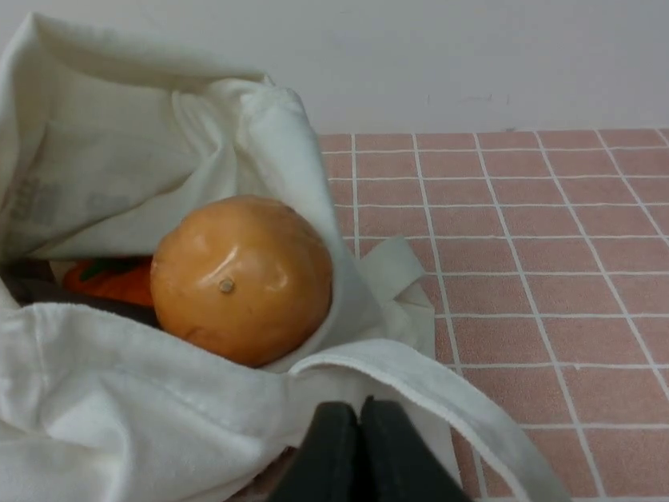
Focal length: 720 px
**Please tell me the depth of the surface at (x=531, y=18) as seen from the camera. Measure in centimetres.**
roughly 53.9 centimetres

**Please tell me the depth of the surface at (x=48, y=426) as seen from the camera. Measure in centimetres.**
roughly 22.1 centimetres

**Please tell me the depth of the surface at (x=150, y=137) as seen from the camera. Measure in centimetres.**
roughly 30.1 centimetres

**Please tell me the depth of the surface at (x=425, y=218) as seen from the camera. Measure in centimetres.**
roughly 48.9 centimetres

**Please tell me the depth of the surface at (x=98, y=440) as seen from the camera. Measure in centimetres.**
roughly 22.1 centimetres

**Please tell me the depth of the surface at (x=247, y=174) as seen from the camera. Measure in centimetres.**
roughly 30.6 centimetres

